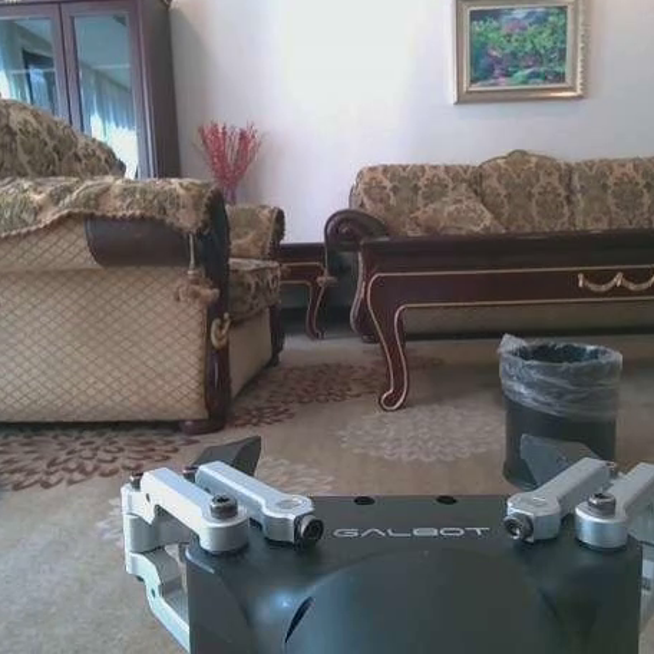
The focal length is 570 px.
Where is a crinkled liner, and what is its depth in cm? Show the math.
Pixel: (564, 380)
Opposite edges: (499, 372), (619, 387)
Apparent span = √((619 - 499)² + (387 - 372)²) = 121 px
Real span ≈ 22.2 cm
Distance from the camera = focal length × real span / apparent span = 570 × 22.2 / 121 = 104.6 cm
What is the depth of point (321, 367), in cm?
227.0
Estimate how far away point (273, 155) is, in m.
3.63
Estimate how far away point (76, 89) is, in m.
3.22
